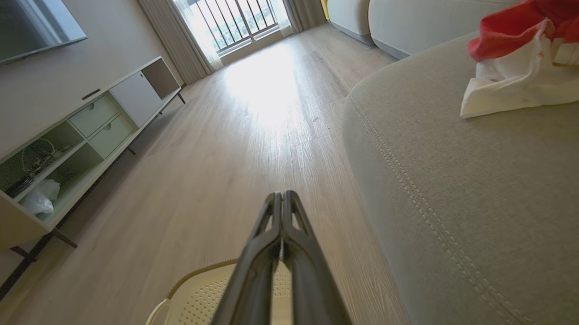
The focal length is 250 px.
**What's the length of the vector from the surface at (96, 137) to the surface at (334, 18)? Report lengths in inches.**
That's roughly 79.8 inches.

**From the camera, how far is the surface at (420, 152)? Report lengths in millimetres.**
The camera is 277 millimetres from the surface at (420, 152).

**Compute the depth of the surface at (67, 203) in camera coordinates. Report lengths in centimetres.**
Estimated at 111.6 centimetres.

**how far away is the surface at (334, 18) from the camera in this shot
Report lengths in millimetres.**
Roughly 2133 millimetres from the viewpoint.

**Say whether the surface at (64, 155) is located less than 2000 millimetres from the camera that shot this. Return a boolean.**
true

